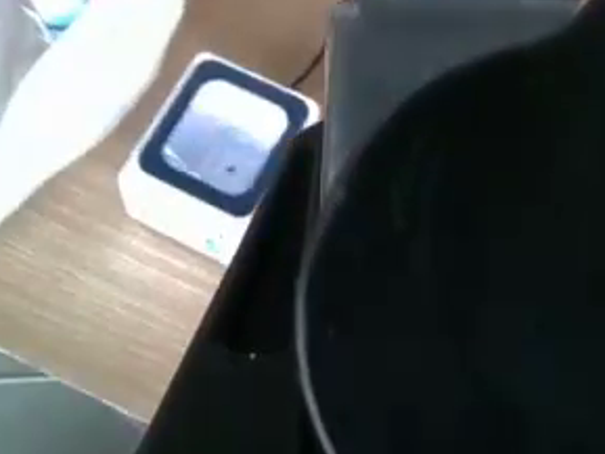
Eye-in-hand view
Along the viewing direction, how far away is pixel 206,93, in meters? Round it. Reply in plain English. The estimated depth of pixel 206,93 from the camera is 0.48 m.
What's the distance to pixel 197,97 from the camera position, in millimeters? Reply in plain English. The z-distance from the camera to pixel 197,97 is 480 mm.
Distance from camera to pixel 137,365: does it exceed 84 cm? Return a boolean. False
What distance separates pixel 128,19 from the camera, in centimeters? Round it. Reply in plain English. Pixel 128,19 appears at a camera distance of 48 cm.
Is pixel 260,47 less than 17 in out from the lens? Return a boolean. False
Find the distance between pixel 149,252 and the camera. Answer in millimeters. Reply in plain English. The camera sees pixel 149,252 at a depth of 483 mm.
